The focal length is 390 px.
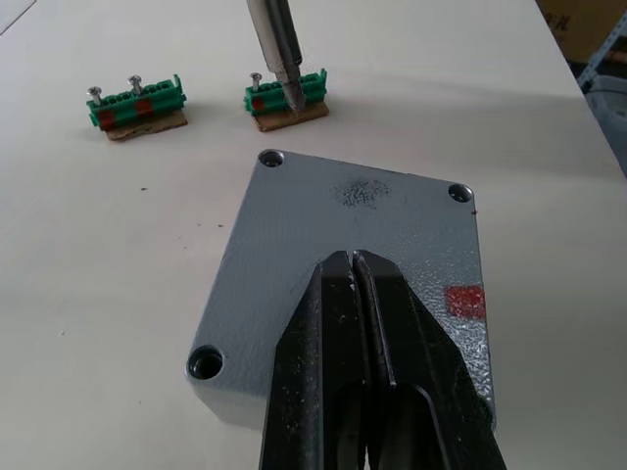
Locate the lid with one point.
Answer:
(294, 265)

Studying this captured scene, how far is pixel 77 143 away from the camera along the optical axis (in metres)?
0.201

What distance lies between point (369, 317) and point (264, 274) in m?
0.035

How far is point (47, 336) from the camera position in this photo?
5.63 inches

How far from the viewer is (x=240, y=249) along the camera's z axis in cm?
10.6

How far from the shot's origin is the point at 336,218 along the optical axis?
114 millimetres

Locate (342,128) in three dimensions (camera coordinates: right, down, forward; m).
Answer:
(0.016, -0.061, 0.223)

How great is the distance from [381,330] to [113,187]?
16.6cm

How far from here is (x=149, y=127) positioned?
0.207m

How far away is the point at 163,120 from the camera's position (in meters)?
0.211

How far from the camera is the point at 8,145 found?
19.5 centimetres

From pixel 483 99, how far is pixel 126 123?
8.62 inches

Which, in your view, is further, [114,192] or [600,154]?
[600,154]

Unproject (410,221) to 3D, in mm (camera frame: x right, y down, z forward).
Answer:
(29, -4, 116)

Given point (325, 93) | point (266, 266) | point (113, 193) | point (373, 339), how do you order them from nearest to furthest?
point (373, 339) < point (266, 266) < point (113, 193) < point (325, 93)

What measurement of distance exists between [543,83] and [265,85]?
0.199 meters

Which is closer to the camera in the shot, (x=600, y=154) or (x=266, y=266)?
(x=266, y=266)

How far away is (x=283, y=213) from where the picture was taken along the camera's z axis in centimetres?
11.4
